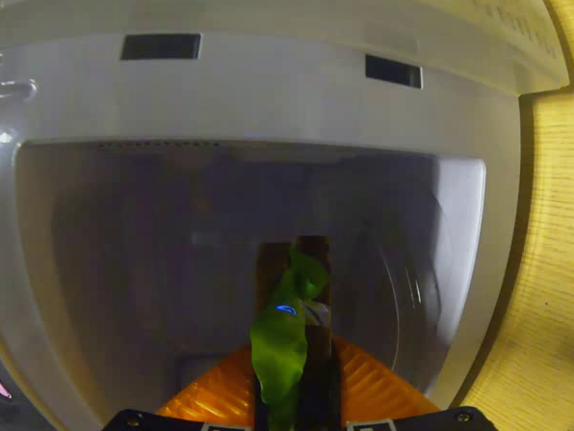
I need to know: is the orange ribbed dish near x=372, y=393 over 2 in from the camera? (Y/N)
Y.

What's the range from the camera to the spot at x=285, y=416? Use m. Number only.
0.083

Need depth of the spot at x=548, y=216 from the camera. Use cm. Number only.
13.6

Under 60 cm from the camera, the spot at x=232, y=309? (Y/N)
Y.

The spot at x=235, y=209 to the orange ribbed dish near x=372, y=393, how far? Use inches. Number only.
6.4

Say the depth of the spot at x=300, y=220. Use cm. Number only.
22.8

